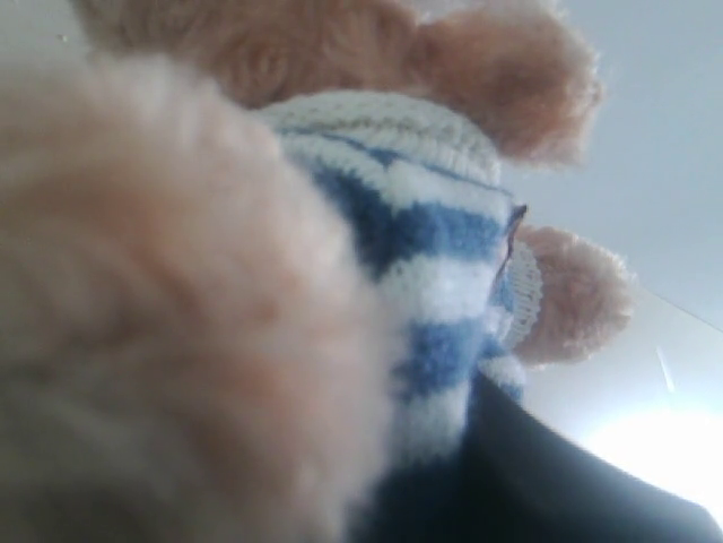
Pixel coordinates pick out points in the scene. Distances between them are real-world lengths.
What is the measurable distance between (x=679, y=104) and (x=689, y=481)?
53.9 cm

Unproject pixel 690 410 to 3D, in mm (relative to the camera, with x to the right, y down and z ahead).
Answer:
(548, 271, 930)

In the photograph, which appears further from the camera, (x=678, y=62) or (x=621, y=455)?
(x=621, y=455)

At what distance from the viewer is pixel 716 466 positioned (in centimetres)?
89.6

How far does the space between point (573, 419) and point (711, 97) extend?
0.37m

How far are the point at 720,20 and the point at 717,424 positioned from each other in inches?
31.61

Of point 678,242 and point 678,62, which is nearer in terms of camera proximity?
point 678,62

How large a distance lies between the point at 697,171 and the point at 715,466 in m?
0.51

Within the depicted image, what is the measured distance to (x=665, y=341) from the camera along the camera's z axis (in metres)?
1.01

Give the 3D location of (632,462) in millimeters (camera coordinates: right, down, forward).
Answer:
(332, 263, 685)

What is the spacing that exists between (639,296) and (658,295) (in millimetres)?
94

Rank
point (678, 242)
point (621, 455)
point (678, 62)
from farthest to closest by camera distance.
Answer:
point (678, 242) → point (621, 455) → point (678, 62)

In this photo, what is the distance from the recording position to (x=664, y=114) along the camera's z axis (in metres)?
0.59

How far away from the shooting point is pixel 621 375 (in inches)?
31.07

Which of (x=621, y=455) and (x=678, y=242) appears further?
(x=678, y=242)

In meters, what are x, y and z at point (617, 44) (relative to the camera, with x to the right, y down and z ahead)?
(0.222, -0.174, 0.485)

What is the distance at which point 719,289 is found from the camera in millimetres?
1084

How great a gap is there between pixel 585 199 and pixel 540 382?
0.26 meters

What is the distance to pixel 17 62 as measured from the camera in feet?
1.10

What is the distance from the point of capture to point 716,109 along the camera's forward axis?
58.6cm

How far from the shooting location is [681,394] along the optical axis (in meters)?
0.93

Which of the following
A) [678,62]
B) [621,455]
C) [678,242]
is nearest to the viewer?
[678,62]

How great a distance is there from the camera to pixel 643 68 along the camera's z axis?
51.7 cm
